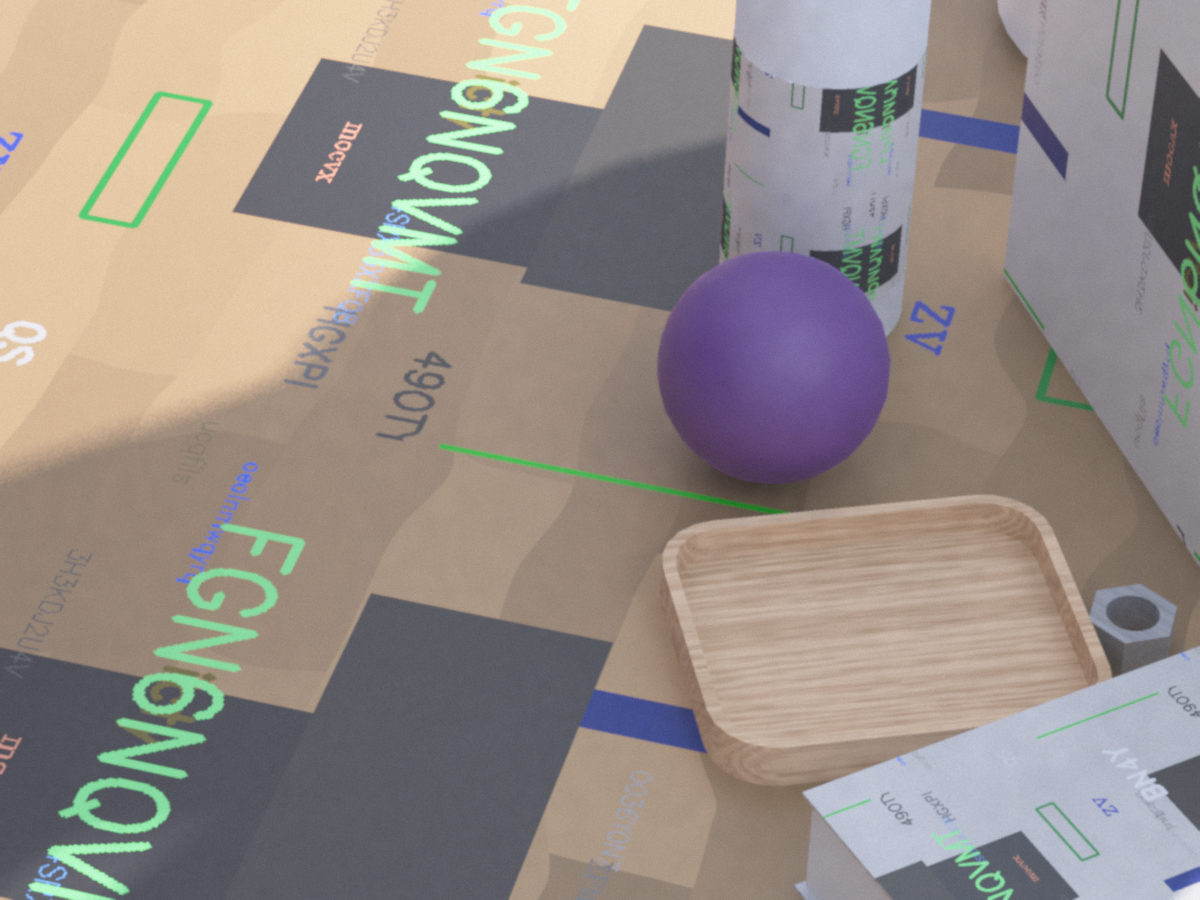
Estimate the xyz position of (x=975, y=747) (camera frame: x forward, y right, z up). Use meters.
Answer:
(0.957, 0.082, -0.065)

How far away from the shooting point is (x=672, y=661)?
3.344ft

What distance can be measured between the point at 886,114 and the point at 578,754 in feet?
0.61

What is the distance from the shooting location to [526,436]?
3.553ft

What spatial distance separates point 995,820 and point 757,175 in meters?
0.21

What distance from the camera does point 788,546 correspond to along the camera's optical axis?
3.435 ft

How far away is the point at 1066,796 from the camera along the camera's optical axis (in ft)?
3.10

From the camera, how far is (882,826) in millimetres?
936

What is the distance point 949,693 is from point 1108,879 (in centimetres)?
9.4

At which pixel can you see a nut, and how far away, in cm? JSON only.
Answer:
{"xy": [1137, 616], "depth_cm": 103.1}

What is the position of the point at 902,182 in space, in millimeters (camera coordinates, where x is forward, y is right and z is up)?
(1090, 76, 67)

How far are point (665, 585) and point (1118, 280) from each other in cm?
14.0

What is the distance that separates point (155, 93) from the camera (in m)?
1.19

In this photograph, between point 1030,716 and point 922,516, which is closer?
point 1030,716

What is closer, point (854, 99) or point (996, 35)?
point (854, 99)

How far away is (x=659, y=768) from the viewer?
0.99m

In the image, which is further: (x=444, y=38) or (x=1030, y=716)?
(x=444, y=38)

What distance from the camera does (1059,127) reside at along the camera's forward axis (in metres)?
1.09

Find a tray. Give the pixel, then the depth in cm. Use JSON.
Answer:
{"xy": [870, 631], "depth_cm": 102.5}
